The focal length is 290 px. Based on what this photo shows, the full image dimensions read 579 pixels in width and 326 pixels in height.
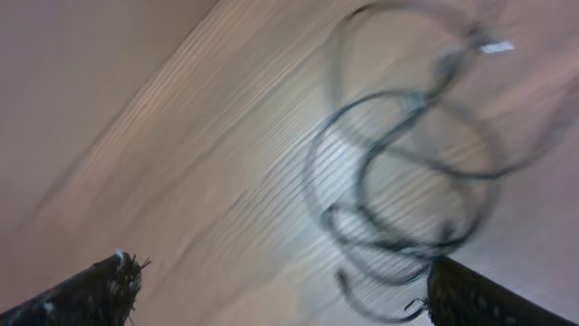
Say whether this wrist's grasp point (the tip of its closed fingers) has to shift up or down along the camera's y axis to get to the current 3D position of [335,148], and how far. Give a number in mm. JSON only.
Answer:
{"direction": "up", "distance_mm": 52}

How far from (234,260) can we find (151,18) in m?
0.368

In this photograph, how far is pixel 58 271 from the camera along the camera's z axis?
0.549 m

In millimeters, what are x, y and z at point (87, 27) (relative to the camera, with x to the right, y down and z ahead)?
(-250, -168, 364)

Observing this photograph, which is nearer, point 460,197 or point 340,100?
point 460,197

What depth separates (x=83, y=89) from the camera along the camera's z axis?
0.431m

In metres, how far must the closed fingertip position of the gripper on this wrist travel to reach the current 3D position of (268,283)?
0.355

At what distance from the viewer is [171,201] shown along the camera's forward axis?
473 mm

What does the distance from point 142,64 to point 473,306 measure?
1.689 feet

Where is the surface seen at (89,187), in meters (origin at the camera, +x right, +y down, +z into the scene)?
(-0.359, 0.047, 0.528)

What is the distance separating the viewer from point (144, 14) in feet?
1.306

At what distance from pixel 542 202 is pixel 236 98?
404mm

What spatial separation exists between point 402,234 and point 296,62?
0.886 ft

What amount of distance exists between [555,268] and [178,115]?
20.84 inches

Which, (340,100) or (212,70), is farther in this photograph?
(212,70)

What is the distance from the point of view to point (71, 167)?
0.539 meters

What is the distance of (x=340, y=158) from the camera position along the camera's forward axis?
0.392 m

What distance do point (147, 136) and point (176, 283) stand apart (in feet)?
0.808

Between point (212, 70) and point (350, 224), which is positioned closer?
point (350, 224)

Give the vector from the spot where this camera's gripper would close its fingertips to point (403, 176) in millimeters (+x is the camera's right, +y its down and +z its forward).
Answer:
(147, -17, 273)

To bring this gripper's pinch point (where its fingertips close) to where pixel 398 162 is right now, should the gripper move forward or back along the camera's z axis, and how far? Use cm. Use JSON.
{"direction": "forward", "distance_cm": 27.5}

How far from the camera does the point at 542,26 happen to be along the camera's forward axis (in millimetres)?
327

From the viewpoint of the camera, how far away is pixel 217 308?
44.4cm

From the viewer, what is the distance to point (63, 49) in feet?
1.207

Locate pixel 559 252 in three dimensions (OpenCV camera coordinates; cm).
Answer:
(29.8, 9.9, 31.7)
